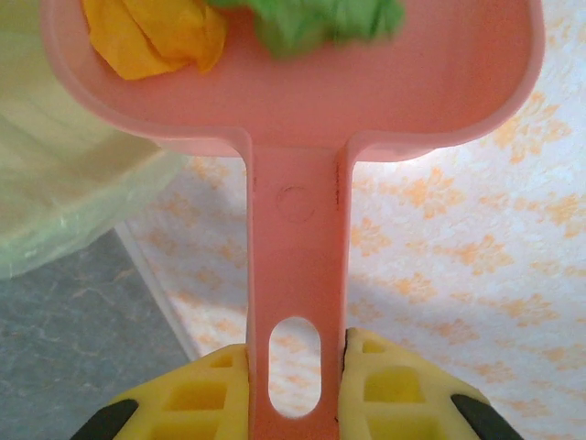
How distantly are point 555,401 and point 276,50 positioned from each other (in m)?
0.60

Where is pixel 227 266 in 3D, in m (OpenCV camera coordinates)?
(-0.092, 0.068, 0.541)

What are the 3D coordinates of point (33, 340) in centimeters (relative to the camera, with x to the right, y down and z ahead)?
(-29.8, 14.0, 41.6)

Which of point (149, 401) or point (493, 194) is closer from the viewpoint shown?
point (149, 401)

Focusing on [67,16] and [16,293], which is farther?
[16,293]

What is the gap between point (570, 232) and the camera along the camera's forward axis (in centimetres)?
32.1

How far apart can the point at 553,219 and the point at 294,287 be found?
1.082ft

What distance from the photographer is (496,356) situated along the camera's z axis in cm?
46.8

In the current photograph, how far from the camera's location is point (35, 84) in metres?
0.11

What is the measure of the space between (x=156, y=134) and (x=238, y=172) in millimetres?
328

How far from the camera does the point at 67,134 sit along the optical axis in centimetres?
11.2

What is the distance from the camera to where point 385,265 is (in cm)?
43.0

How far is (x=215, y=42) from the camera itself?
4.59 inches

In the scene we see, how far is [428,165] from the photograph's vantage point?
329 millimetres

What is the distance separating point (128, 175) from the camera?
0.383 ft

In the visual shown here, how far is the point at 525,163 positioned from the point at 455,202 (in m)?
0.07

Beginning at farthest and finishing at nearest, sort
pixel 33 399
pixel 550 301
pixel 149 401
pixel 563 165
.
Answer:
pixel 33 399
pixel 550 301
pixel 563 165
pixel 149 401
